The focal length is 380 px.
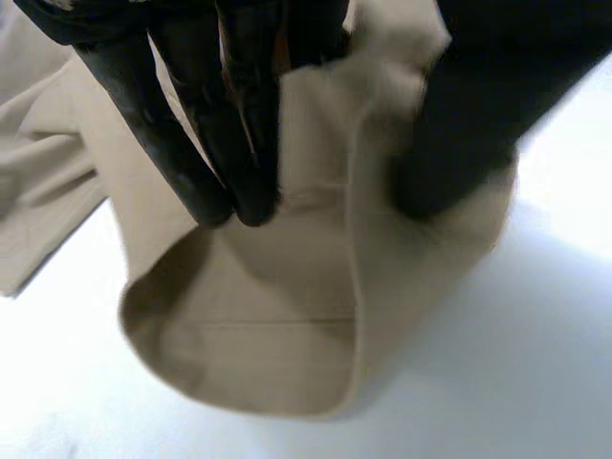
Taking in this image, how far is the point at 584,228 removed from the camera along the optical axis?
13.9 cm

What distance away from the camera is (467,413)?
4.88 inches

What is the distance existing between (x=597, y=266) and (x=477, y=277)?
0.132ft

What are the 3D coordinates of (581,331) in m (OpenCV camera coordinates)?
(0.093, 0.033, 0.126)

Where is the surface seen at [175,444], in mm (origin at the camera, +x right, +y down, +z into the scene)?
(-51, 82, 144)

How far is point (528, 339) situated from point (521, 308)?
0.01 metres

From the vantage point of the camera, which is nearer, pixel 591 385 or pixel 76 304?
pixel 591 385

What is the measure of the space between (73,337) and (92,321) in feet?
0.04

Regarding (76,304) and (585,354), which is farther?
(76,304)

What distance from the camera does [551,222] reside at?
143mm

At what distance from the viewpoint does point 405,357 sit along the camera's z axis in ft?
0.45

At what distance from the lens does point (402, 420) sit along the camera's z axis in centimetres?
12.8

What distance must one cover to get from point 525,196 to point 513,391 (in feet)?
0.24

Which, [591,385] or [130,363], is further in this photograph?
[130,363]

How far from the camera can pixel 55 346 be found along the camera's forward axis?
6.97 inches

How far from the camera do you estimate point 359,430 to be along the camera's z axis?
0.427 ft

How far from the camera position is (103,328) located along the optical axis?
0.17m

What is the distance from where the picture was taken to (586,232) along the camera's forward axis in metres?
0.14

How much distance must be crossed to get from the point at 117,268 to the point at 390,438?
149 mm

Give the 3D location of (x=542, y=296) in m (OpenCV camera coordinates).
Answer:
(0.084, 0.023, 0.133)
